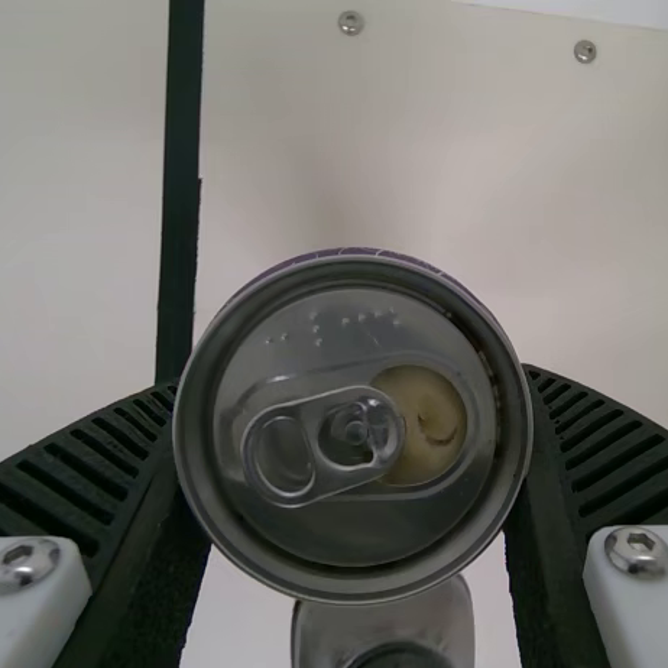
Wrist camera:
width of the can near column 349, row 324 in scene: 5.4 cm.
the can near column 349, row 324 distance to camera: 8.9 cm.
